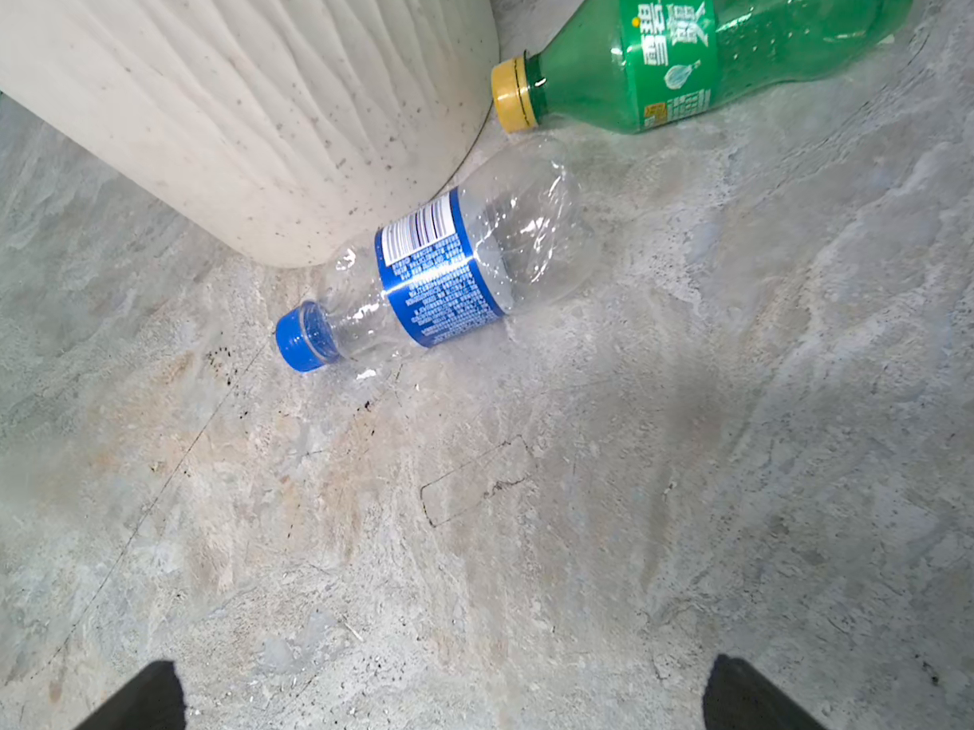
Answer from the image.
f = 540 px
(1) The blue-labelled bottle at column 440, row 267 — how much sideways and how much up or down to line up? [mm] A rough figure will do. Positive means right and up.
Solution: (3, 27)
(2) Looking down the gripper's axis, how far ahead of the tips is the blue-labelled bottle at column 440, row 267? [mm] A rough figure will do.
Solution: 155
